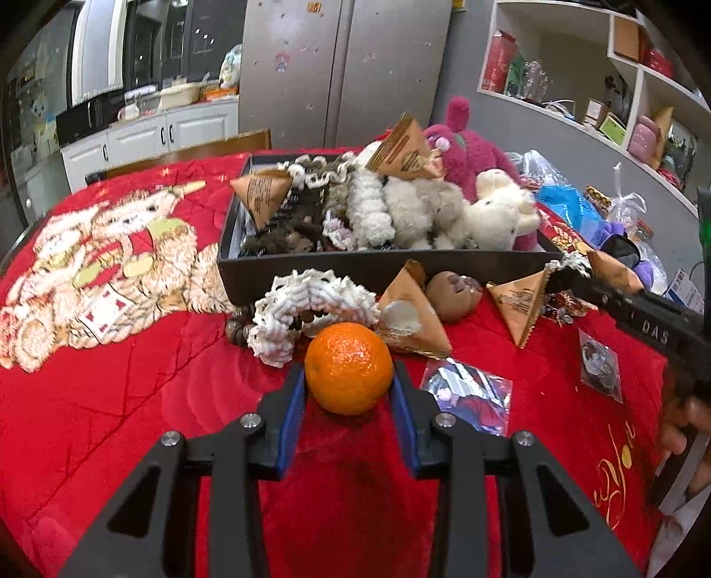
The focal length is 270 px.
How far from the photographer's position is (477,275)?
204 millimetres

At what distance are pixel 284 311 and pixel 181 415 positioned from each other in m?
0.08

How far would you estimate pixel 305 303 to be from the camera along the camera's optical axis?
12.3 cm

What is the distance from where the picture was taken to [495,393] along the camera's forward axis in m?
0.14

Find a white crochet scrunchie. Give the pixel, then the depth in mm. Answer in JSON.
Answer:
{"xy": [307, 307], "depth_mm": 124}

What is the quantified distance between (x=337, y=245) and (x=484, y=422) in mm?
161

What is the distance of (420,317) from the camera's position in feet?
0.48

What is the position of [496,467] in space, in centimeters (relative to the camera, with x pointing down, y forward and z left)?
(5.0, 6.1, -4.3)

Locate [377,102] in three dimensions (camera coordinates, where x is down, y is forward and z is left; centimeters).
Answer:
(-87.9, 100.1, -13.0)

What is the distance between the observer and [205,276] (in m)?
0.19

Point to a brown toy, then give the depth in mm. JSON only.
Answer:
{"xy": [453, 296], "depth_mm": 172}

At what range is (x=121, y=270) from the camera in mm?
179

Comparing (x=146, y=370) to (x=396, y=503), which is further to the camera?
(x=146, y=370)

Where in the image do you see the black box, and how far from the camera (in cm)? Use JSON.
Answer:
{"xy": [356, 271], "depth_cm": 17.4}

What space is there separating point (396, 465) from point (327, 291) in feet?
0.30

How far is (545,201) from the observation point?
0.41m

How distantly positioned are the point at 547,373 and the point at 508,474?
0.14 metres

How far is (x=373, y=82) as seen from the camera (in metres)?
0.92

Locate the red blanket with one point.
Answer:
[111,400]

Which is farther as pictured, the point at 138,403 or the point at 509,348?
the point at 509,348

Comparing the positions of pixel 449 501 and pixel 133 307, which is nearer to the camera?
pixel 449 501
